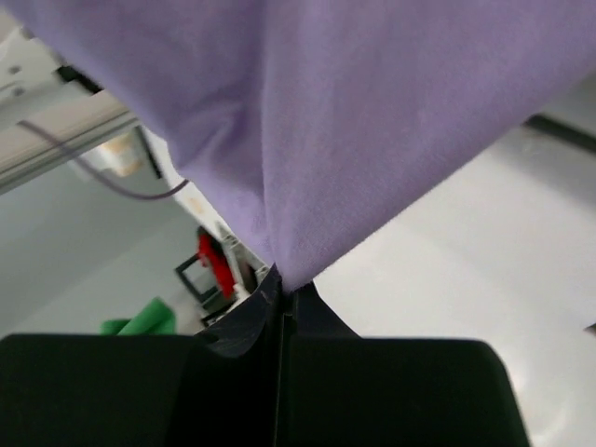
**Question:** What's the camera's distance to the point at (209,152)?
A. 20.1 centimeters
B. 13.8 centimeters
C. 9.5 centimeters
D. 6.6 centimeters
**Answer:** A.

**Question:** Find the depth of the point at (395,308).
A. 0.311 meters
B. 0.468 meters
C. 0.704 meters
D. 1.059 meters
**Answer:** B.

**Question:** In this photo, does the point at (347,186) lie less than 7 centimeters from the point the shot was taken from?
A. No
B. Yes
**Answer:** A.

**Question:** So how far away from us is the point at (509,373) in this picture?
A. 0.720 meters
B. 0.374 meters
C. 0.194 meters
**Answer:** B.

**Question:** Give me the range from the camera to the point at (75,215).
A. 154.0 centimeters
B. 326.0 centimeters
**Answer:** A.

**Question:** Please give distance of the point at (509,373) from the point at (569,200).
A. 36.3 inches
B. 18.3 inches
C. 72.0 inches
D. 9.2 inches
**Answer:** D.

